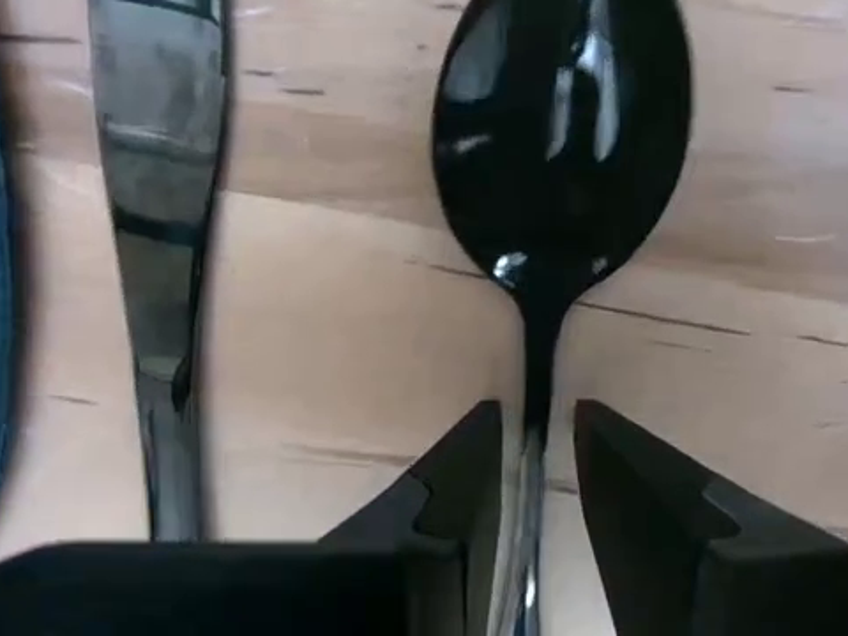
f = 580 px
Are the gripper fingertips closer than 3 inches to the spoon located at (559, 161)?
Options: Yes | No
Yes
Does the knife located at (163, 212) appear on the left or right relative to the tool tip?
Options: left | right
left
